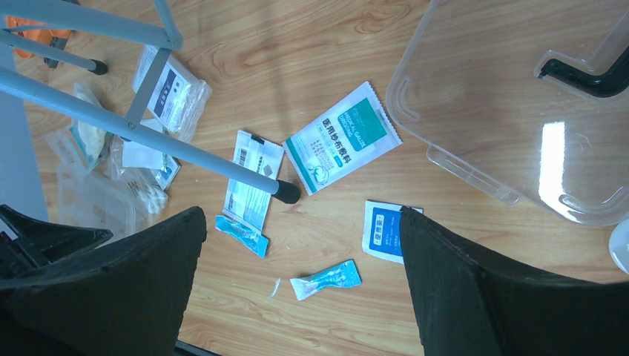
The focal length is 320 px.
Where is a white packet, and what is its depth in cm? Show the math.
Position in the image: (350, 135)
Endpoints: (324, 113), (356, 168)
Size in pixels = sqrt((356 - 324)^2 + (168 - 113)^2) = 64 px
True size ≈ 5.8 cm
Distance = focal length * true size / size in pixels = 320 * 5.8 / 64 = 29.0 cm
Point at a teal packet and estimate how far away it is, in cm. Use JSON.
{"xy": [341, 277], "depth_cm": 30.4}
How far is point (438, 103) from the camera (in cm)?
24.1
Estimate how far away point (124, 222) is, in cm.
48.5
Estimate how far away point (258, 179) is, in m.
0.283
